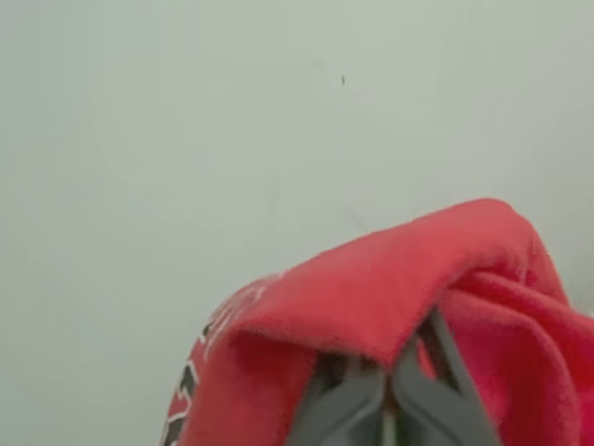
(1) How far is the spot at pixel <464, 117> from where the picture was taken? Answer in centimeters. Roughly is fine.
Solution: Somewhere near 77 centimeters.
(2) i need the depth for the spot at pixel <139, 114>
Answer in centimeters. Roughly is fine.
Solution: Roughly 58 centimeters from the viewpoint.
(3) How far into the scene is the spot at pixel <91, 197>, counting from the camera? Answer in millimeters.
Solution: About 578 millimeters.
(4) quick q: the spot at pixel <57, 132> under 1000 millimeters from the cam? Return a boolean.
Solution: true
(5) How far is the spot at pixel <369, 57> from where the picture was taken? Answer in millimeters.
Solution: Roughly 681 millimeters.
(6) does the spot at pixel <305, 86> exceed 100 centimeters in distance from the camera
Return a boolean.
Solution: false
